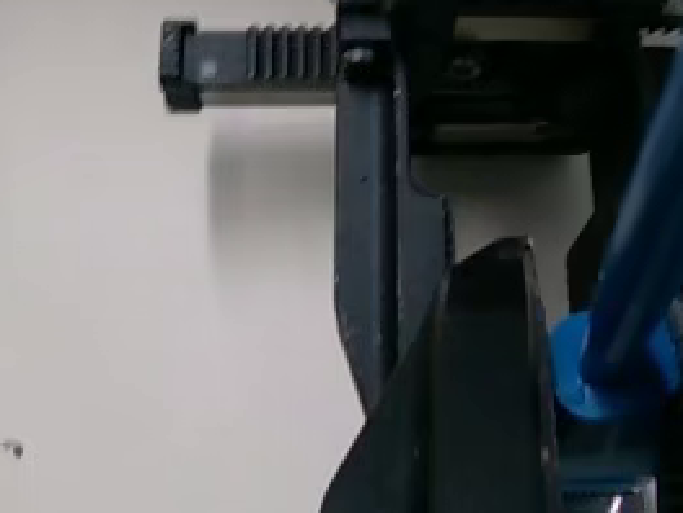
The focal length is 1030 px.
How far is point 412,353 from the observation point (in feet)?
0.250

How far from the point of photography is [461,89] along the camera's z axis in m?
0.139

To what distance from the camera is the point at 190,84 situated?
0.150m

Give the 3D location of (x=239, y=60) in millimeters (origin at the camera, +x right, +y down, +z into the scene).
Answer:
(-15, -29, 150)

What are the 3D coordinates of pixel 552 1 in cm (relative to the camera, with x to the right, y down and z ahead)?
(2.6, -3.2, 12.3)

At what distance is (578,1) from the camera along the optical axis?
0.402 feet

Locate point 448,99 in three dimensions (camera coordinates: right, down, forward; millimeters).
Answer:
(15, -22, 141)

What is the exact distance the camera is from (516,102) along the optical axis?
14.1 centimetres

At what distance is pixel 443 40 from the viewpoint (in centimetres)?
12.8

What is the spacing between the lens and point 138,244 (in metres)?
0.170

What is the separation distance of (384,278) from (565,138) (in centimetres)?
4.2

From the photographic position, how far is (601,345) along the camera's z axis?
2.89 inches

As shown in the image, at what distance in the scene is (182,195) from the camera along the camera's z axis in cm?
17.5
